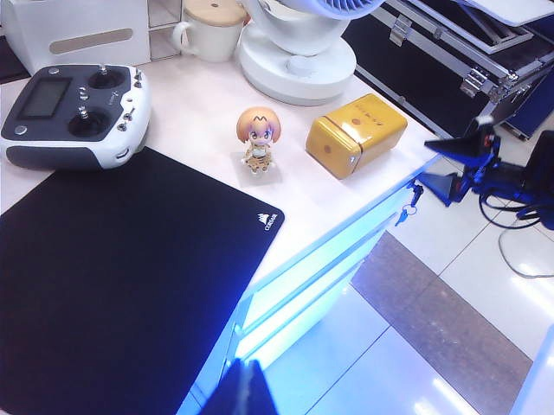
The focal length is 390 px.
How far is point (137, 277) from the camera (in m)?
0.413
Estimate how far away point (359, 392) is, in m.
1.128
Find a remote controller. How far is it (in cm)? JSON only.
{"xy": [74, 113], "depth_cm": 47.0}
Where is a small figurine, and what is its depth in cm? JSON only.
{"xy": [257, 138], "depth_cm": 48.7}
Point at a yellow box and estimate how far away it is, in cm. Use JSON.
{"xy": [356, 135], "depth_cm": 54.8}
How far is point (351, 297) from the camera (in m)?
1.306
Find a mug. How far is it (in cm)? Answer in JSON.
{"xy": [209, 26], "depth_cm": 62.8}
